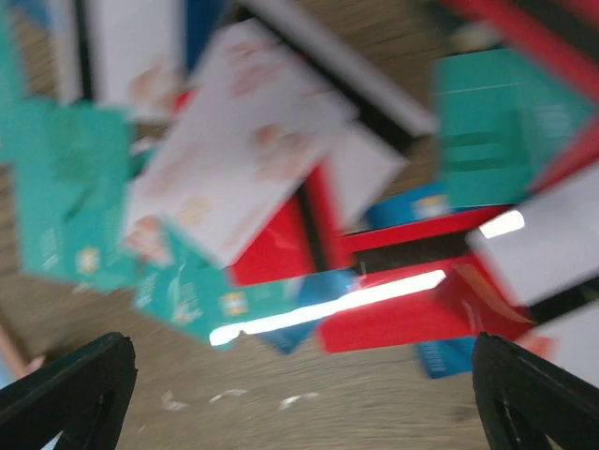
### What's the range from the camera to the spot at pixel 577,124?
It's roughly 12.4 cm from the lens.

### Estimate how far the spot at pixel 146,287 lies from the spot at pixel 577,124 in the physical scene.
Around 19.0 cm, point to point.

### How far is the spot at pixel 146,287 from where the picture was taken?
It's about 17.9 cm away.

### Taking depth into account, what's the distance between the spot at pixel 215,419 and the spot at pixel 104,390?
Estimated: 13.3 cm.

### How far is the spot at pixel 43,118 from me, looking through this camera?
16.4 cm.

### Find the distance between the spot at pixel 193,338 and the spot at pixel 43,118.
About 12.4 cm, straight-line.

